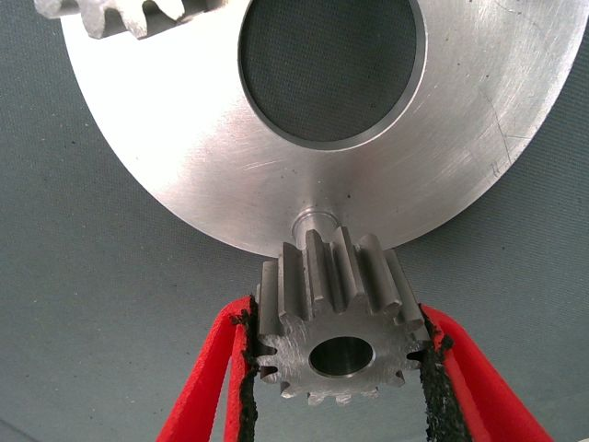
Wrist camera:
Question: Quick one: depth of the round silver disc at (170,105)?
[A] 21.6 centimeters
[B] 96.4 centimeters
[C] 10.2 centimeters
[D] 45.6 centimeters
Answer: C

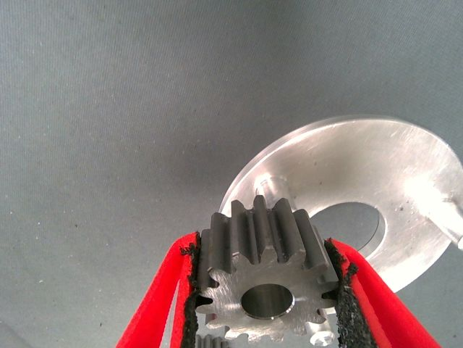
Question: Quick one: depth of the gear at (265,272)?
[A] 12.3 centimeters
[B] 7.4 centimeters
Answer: B

